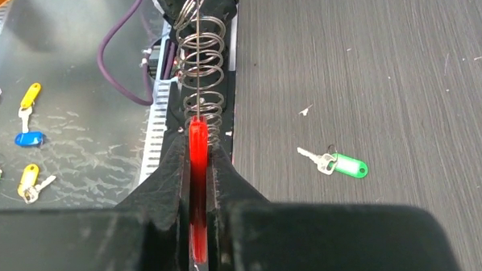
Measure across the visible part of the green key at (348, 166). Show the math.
Physical size ~ 4.1 cm
Opposite edges: (334, 161), (366, 172)
Size in pixels = sqrt((366 - 334)**2 + (172 - 161)**2) = 34 px
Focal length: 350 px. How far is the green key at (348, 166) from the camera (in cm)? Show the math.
Distance from the camera = focal length * physical size / size in pixels = 350 * 4.1 / 34 = 42.2 cm
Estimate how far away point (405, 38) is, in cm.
50.4
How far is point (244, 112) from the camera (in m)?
0.50
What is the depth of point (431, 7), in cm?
51.8
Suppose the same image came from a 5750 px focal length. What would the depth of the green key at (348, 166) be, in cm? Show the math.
Distance from the camera = focal length * physical size / size in pixels = 5750 * 4.1 / 34 = 693.4 cm
